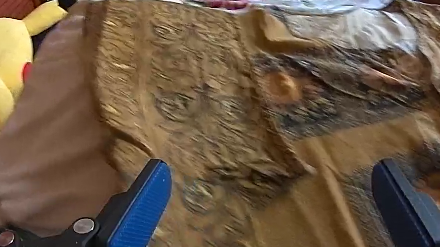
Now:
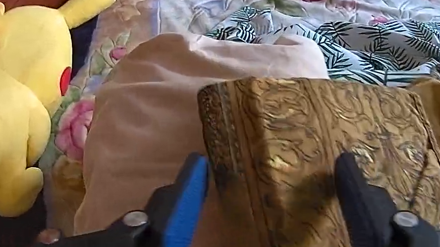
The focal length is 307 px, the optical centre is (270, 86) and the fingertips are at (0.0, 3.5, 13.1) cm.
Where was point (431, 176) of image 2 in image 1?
[227, 51]
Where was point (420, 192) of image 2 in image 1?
[211, 55]
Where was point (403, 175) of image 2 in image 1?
[198, 48]
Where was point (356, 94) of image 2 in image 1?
[176, 7]
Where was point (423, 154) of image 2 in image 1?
[226, 40]
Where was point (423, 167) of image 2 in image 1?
[221, 46]
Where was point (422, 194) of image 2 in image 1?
[213, 56]
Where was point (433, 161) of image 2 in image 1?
[233, 45]
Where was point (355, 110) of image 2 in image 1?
[171, 13]
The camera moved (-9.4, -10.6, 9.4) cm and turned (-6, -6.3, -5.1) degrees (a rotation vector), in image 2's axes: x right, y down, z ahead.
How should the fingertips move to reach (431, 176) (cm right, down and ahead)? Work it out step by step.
Same point in image 1: (227, 51)
Lens distortion: too large to triangulate
Estimated depth ≈ 14.7 cm
Right of the camera ≈ 8.8 cm
Down from the camera ≈ 5.0 cm
From the fingertips = (right, down, depth) - fingertips = (8.8, 5.0, 14.7) - (0.0, 3.5, 13.1) = (8.8, 1.5, 1.6) cm
Between the fingers? no
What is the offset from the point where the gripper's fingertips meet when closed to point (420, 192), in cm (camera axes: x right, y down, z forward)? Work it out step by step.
Same point in image 1: (211, 55)
Lens distortion: too large to triangulate
Estimated depth ≈ 13.8 cm
Right of the camera ≈ 7.7 cm
Down from the camera ≈ 5.5 cm
From the fingertips = (right, down, depth) - fingertips = (7.7, 5.5, 13.8) - (0.0, 3.5, 13.1) = (7.7, 2.0, 0.7) cm
Between the fingers? no
